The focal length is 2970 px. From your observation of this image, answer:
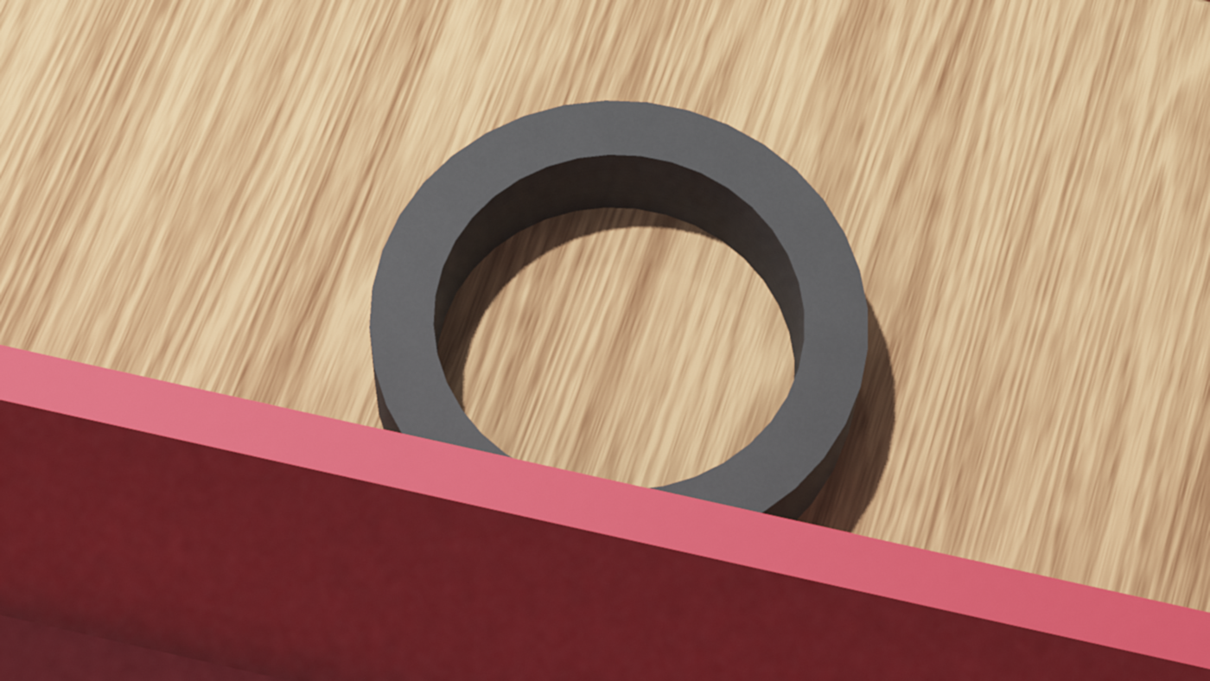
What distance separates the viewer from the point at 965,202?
64.9 centimetres

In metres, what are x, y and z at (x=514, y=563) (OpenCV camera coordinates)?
(-0.015, 0.038, 0.506)

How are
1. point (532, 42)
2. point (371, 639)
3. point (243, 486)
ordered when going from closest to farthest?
point (243, 486) < point (371, 639) < point (532, 42)

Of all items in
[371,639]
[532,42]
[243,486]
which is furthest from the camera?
[532,42]

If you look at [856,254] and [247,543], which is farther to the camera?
[856,254]

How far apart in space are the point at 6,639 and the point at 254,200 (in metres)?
0.11

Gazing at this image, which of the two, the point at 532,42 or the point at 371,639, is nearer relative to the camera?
the point at 371,639

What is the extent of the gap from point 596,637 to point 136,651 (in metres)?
0.11

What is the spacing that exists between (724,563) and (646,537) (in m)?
0.01

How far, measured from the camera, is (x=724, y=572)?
0.49 meters

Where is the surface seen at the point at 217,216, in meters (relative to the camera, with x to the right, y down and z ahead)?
(-0.084, -0.027, 0.642)

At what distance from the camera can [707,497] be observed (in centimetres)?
59.2

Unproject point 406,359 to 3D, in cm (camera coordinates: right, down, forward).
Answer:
(-4.0, 0.4, 60.3)

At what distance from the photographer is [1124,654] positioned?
0.48 m

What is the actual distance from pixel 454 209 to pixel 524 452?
5.3cm

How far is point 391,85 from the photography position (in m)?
0.66

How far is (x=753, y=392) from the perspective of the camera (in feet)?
2.06

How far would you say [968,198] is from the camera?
64.9 centimetres

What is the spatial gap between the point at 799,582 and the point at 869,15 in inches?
8.57

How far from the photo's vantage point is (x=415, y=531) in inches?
19.80

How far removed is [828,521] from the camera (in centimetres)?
61.6

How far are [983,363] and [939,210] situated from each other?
0.123ft

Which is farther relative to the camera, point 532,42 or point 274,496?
point 532,42
